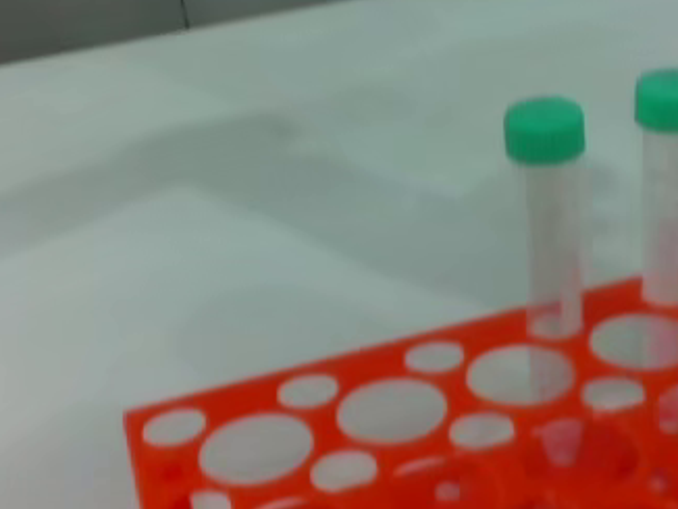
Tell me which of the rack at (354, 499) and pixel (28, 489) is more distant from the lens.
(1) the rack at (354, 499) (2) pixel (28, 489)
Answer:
(2) pixel (28, 489)
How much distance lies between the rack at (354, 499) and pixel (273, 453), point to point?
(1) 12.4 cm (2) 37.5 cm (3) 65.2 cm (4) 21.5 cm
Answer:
(1) 12.4 cm
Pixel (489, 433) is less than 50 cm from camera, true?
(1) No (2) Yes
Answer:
(2) Yes
